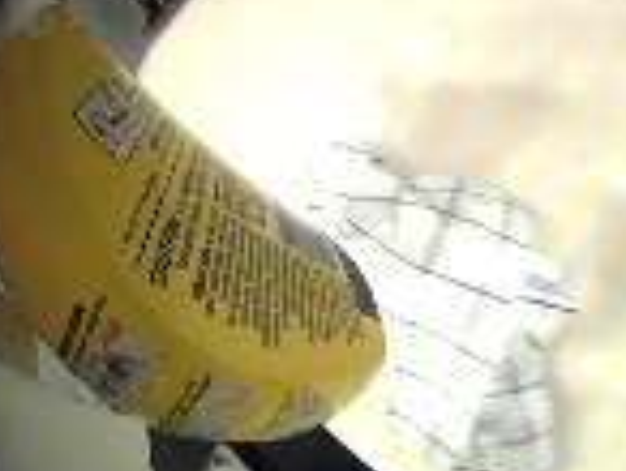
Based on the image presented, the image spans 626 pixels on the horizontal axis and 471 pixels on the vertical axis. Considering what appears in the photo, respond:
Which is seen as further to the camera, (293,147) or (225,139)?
(225,139)

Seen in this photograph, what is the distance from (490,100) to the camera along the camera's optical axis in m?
0.346

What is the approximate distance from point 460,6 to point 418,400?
0.541 metres

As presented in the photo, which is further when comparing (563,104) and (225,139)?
(225,139)

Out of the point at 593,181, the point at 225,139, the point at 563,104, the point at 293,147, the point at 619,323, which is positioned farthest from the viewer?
the point at 225,139

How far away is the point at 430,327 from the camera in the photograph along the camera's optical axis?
0.925ft

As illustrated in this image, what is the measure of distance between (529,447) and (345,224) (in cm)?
30.2

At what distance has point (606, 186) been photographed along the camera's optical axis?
0.250 metres

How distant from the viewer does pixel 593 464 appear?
228 mm

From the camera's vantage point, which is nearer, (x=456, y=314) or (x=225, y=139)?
(x=456, y=314)

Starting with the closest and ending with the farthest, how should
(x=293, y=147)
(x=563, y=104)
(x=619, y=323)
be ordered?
(x=619, y=323) < (x=563, y=104) < (x=293, y=147)

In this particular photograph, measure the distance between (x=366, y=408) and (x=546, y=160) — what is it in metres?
0.380

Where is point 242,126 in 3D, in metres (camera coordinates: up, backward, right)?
(0.185, -0.604, -0.136)

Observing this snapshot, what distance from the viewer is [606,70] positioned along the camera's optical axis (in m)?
0.255

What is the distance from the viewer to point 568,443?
9.84 inches

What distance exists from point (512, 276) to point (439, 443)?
0.601ft

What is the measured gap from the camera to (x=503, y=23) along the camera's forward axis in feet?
1.147

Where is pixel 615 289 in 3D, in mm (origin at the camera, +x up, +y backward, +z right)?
(-71, -236, 299)

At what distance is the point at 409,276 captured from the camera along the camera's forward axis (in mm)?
297

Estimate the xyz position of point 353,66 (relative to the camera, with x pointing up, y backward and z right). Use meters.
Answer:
(0.261, -0.483, 0.045)

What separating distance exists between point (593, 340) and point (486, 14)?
476 mm

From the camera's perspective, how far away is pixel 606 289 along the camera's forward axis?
0.242 metres

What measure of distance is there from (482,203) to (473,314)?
0.365ft
